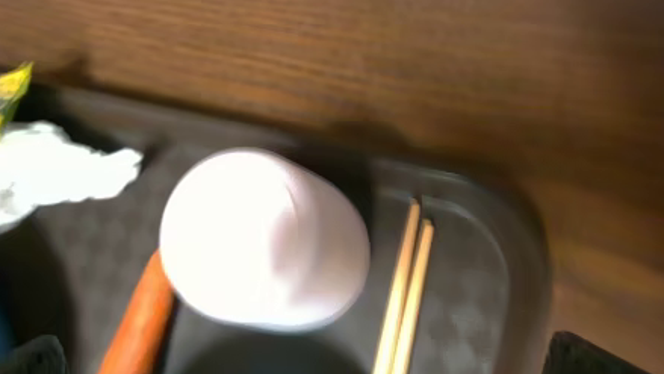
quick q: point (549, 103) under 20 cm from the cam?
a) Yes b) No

b) No

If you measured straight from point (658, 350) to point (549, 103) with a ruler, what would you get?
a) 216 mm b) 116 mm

b) 116 mm

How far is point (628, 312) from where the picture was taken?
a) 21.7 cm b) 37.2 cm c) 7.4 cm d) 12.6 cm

a) 21.7 cm

